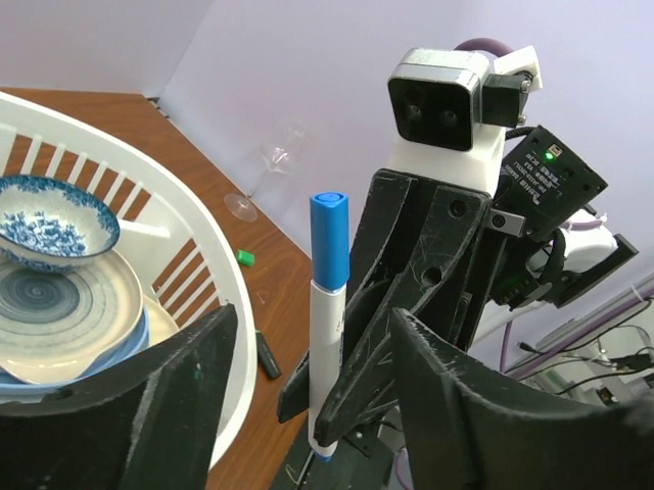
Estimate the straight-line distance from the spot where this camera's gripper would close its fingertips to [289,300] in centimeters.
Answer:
60.9

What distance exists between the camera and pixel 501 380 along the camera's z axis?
3.22 inches

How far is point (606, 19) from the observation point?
654 millimetres

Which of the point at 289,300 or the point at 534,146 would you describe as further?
the point at 289,300

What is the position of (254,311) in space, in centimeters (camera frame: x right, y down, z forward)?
(-13.1, 10.6, 66.5)

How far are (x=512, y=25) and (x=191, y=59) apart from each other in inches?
26.92

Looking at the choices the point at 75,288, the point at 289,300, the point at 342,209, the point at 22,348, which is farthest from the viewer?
the point at 289,300

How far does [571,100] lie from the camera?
705mm

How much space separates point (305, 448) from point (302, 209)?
1.782 feet

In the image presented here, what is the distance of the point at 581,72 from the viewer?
27.07 inches

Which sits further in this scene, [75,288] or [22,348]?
[75,288]

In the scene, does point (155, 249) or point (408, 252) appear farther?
point (155, 249)

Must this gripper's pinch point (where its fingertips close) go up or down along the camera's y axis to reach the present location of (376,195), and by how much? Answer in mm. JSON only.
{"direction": "up", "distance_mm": 50}

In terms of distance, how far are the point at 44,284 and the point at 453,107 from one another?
411mm

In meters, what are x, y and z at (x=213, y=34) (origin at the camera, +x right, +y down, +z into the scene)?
(-0.269, -0.478, 0.881)

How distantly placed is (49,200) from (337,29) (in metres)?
0.62

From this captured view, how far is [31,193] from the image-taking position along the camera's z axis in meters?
0.41

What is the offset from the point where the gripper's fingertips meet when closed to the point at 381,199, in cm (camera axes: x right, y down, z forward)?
(3.2, -4.8, 4.7)

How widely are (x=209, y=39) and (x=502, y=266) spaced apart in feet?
2.84

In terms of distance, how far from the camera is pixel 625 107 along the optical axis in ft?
2.24

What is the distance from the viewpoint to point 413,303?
16.9cm

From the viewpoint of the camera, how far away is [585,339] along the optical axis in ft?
2.61

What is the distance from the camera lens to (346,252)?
13.1 cm

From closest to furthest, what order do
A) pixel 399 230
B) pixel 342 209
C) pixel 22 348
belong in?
pixel 342 209, pixel 399 230, pixel 22 348

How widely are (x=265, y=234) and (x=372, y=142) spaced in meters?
0.30

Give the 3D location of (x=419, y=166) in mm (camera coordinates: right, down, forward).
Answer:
(45, -43, 208)

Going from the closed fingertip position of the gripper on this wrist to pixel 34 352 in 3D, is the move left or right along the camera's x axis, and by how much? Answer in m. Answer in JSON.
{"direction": "left", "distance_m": 0.248}
